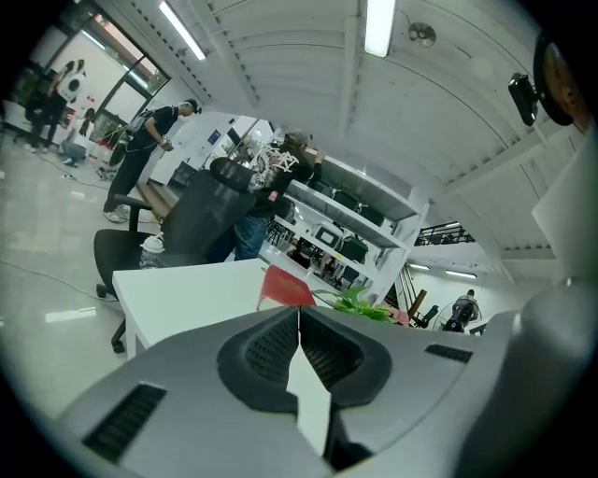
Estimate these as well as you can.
how far away is the surface at (384, 246) from the surface at (186, 129)
5.21 m

How far is the surface at (355, 277) from me, looking through this camera?
3.77 m

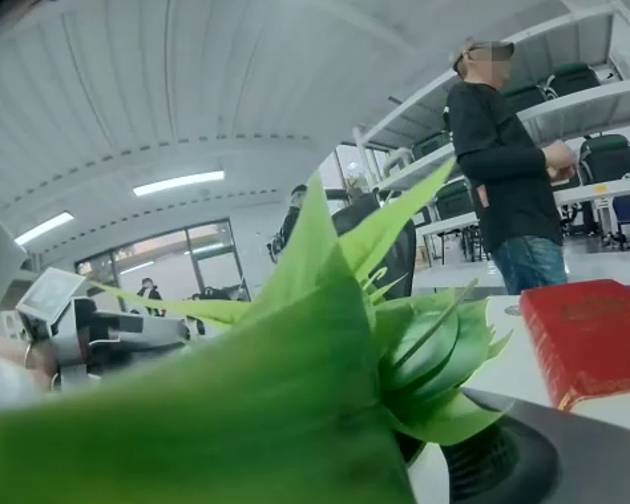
how far away is the surface at (310, 129) from the surface at (265, 170)
1.24 m

How far is the surface at (249, 128) from me, looking through this camera?
2.58 m

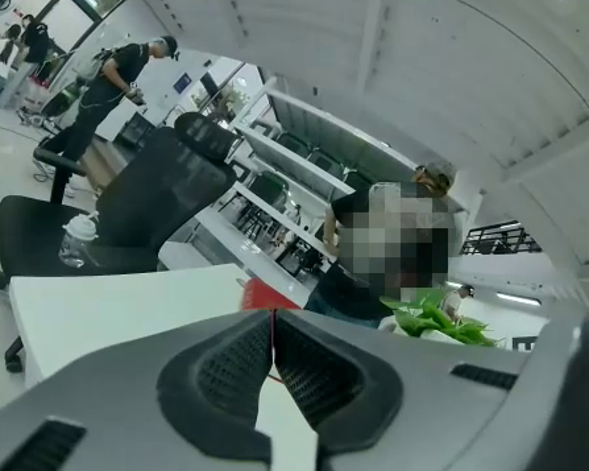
how far away is the surface at (370, 158) from the surface at (248, 160)
1.08 m

How far is the surface at (370, 158) from me, looking through this camera?
1.60 m

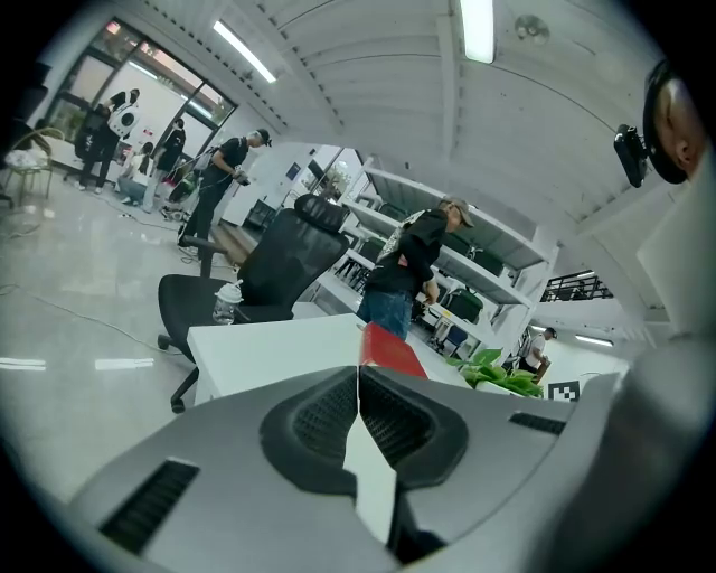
how far away is the surface at (303, 182) from the surface at (480, 268)
5.42 m

How far is the surface at (497, 287) from me, looking through this camera?
1.16 m

